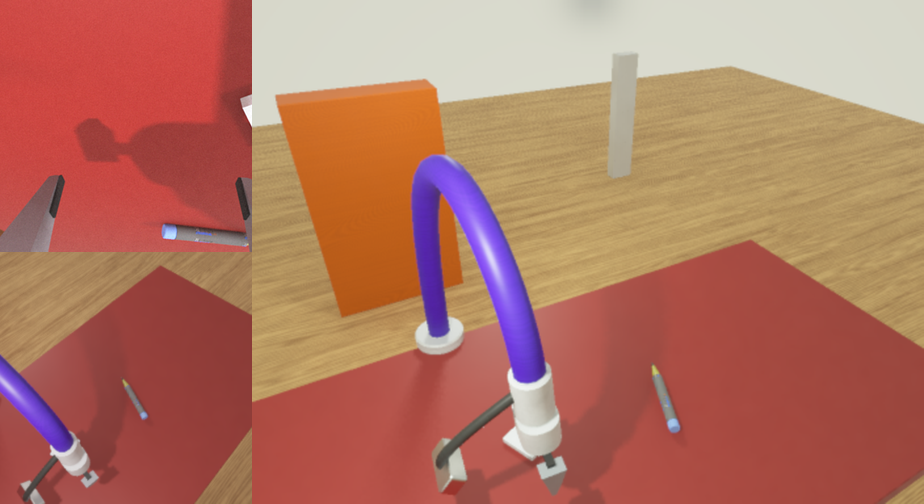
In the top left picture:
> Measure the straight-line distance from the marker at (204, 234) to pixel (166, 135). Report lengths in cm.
20.2
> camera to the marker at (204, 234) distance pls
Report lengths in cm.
31.5
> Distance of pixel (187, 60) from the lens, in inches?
5.0
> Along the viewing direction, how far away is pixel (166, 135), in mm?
177
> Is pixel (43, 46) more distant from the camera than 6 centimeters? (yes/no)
Yes
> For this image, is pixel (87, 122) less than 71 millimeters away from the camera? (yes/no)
No
